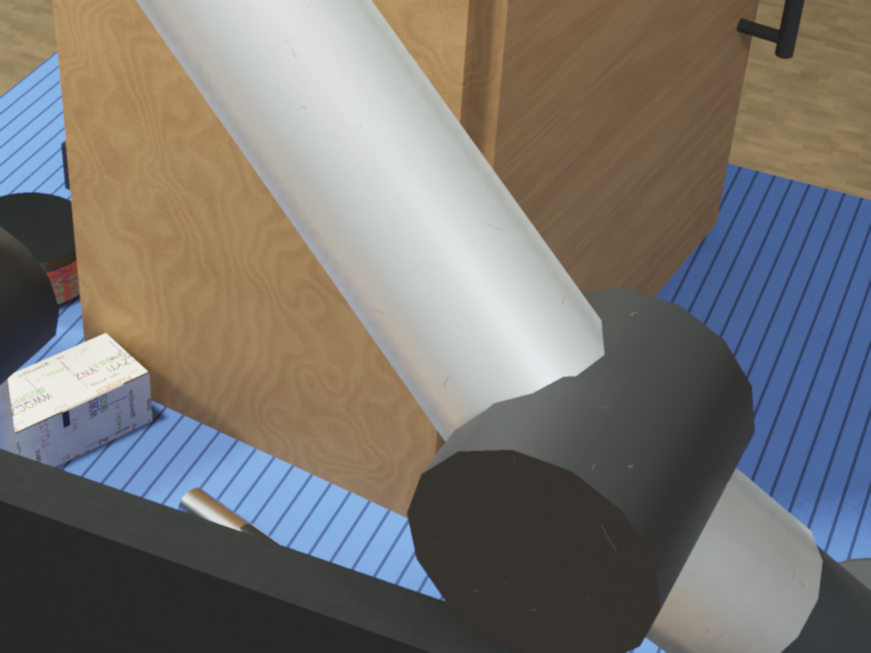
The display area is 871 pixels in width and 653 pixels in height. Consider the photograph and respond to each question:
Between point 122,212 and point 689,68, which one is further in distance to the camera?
point 689,68

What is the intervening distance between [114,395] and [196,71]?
488mm

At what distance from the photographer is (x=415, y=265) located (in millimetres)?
432

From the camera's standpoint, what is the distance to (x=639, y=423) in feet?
1.38

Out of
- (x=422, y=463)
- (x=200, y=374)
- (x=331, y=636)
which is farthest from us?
(x=200, y=374)

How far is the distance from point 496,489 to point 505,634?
49 millimetres

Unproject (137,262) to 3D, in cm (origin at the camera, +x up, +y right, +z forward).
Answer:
(3.4, -15.8, 90.6)

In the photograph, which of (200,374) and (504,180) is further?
(200,374)

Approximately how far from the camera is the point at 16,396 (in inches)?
35.59

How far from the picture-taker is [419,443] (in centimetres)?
86.4

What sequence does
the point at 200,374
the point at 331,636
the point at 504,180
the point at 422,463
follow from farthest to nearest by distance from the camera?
the point at 200,374, the point at 422,463, the point at 504,180, the point at 331,636

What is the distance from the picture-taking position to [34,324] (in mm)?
702

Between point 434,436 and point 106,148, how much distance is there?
0.730 feet

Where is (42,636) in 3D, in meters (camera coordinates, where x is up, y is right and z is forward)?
(-0.102, -0.129, 0.559)

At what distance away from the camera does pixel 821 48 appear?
3036 mm

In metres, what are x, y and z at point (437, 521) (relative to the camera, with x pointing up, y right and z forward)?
(-0.049, 0.001, 0.432)

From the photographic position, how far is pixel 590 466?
1.327 feet

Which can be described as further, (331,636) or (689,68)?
(689,68)

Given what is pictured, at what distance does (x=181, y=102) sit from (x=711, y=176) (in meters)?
0.39

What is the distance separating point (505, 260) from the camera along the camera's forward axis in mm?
434

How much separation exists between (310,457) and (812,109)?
6.948 feet

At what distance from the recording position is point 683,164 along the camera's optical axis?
1012mm
